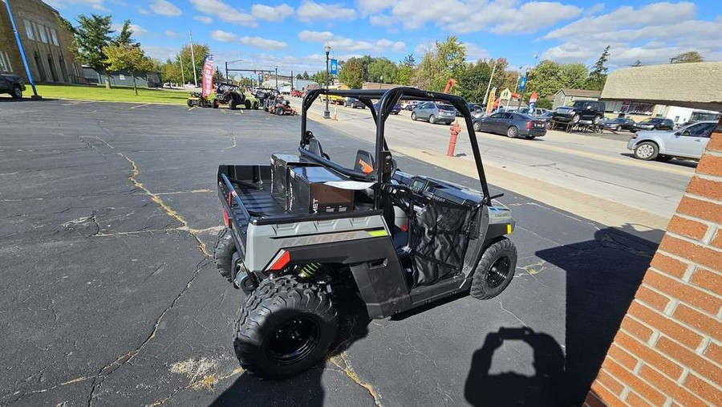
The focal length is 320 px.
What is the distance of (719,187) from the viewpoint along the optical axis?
1.31m

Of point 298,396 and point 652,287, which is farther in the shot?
point 298,396

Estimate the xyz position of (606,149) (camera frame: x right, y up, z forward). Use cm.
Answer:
(1290, 283, 1661)

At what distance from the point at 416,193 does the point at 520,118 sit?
736 inches

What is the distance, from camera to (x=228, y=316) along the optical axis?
273cm

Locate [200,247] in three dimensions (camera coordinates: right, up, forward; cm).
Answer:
(-196, -54, 385)

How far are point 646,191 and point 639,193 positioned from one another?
1.76ft

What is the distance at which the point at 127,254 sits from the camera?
356 cm

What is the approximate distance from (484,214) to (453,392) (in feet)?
4.91

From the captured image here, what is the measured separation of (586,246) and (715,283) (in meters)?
3.98

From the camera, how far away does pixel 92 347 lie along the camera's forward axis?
2277 mm

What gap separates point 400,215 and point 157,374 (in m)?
2.28

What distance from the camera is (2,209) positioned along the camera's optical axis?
14.3 feet

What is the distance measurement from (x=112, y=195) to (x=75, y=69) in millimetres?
62682

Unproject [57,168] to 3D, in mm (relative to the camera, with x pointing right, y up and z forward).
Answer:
(-6099, 693, 6336)

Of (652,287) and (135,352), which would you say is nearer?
(652,287)

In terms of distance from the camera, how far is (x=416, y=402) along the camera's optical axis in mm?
2082

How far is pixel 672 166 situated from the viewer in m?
12.4

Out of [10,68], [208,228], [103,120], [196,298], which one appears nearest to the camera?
[196,298]

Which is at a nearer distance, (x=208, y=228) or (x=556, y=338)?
(x=556, y=338)

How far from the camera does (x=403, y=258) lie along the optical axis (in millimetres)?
2695

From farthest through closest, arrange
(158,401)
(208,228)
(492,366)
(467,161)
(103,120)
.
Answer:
(103,120) > (467,161) > (208,228) > (492,366) > (158,401)

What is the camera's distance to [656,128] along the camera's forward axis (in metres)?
25.7
